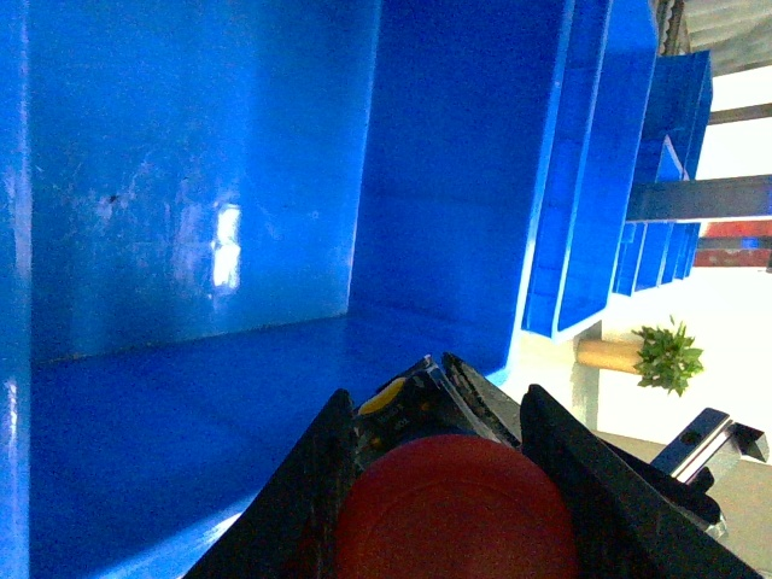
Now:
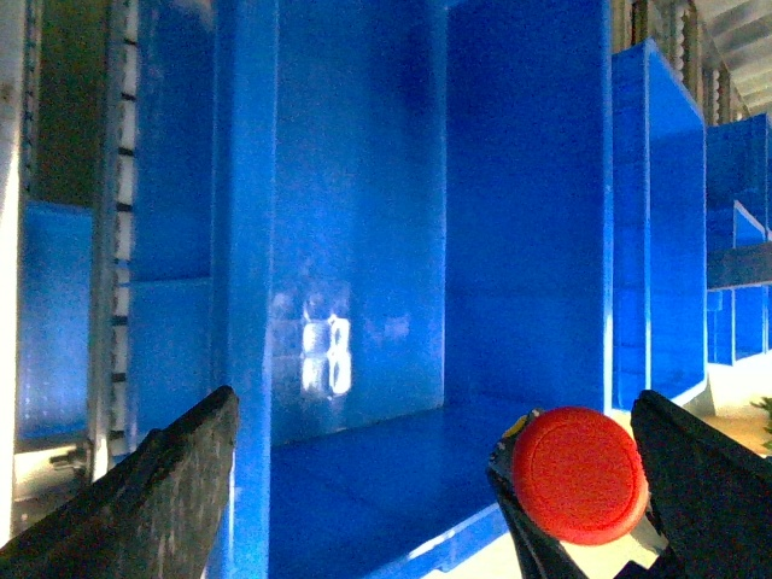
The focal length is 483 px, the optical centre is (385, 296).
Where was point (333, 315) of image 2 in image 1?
[219, 199]
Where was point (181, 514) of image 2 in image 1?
on the gripper
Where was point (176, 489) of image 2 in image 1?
on the gripper
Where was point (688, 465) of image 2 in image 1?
on the gripper
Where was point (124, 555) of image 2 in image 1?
on the gripper
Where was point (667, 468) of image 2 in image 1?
on the gripper
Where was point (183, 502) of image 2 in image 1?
on the gripper
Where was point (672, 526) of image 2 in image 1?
on the gripper
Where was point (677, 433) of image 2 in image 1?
on the gripper
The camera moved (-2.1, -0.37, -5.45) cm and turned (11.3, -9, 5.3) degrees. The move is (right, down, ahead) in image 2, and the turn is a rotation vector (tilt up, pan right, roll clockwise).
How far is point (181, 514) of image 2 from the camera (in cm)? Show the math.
Same point in image 1: it moves with the camera, so can't triangulate
Depth ≈ 7.7 cm
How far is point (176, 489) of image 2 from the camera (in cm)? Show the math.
Same point in image 1: it moves with the camera, so can't triangulate
Depth ≈ 7.4 cm
